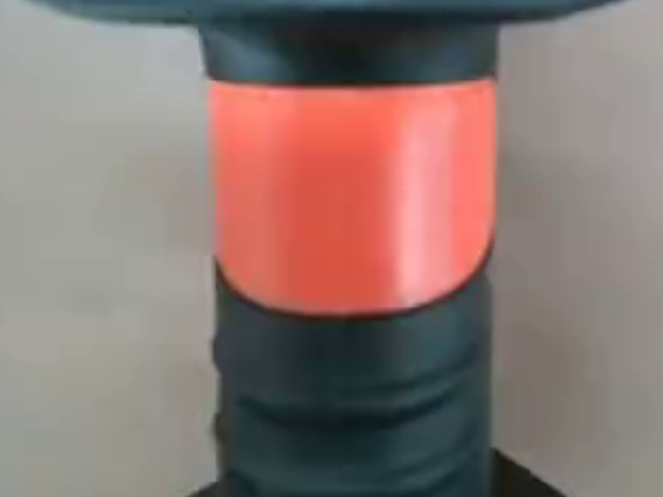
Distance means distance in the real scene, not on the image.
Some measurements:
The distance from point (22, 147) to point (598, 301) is 176 millimeters.
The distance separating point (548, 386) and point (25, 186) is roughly 167 millimeters.
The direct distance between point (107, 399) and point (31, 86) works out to 96 millimeters.
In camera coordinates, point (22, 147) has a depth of 257 millimeters.
